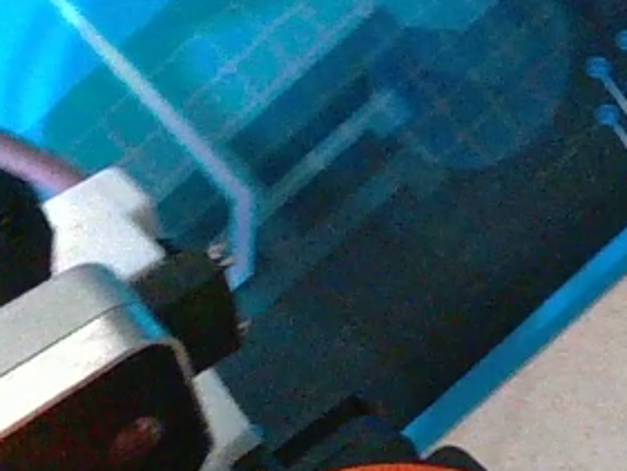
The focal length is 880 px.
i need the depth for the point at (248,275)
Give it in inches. 29.8
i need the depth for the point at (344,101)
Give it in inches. 29.0
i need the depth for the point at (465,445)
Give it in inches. 27.1
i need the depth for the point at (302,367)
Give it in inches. 30.7
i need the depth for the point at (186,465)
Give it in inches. 6.1
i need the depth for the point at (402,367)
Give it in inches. 31.2
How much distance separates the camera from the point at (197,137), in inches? 28.6
